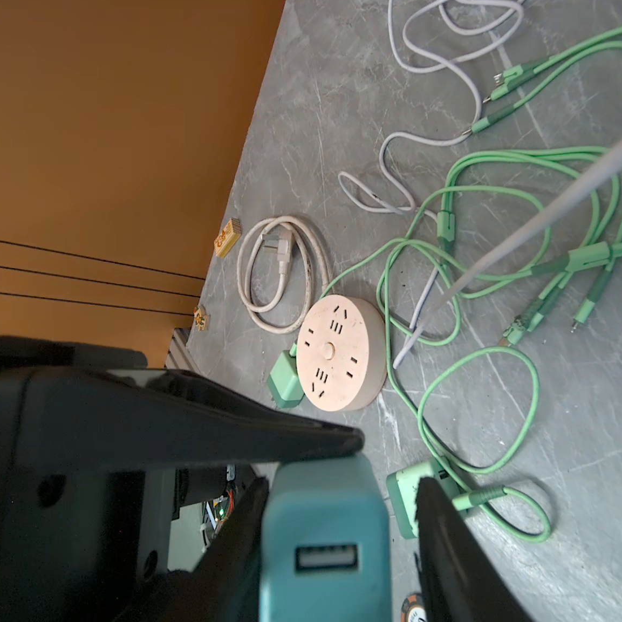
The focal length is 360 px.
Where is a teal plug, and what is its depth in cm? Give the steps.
Position in the image: (320, 497)
Opposite edges: (261, 538), (388, 538)
Span in the image = 388 - 261 = 127 px
Actual span ~ 2.5 cm
Depth = focal length * actual span / span in the image = 360 * 2.5 / 127 = 7.1 cm
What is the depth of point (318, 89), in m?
0.466
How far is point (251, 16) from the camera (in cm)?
58.2
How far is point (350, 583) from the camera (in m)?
0.070
